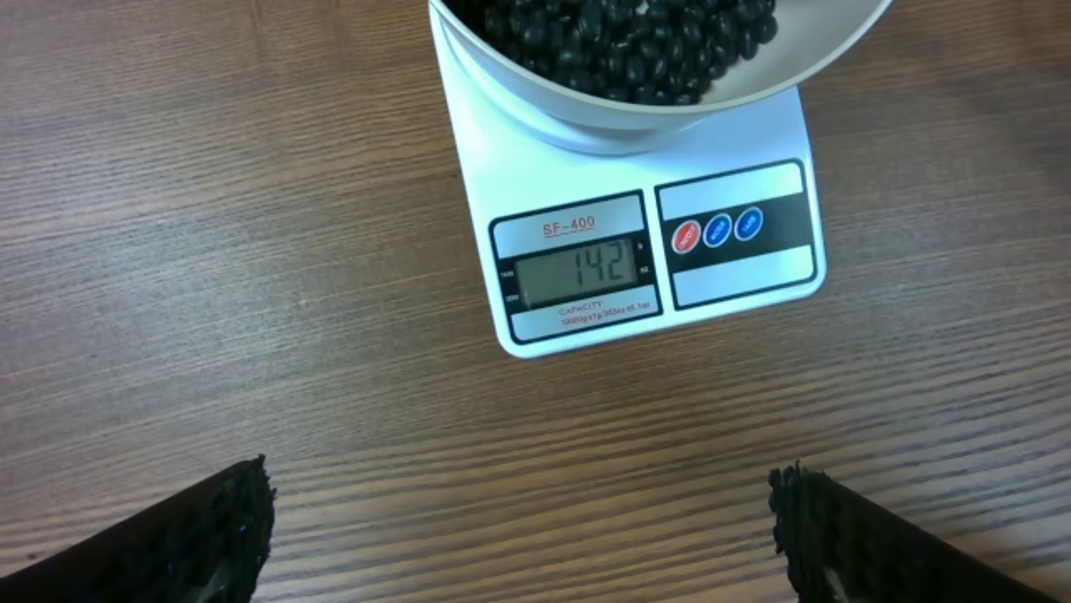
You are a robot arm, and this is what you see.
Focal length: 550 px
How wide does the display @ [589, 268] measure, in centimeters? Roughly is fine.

About 2 centimeters across.

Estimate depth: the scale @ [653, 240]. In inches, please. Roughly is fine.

Approximately 9 inches.

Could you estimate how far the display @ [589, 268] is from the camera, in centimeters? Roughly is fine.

Roughly 24 centimeters from the viewpoint.

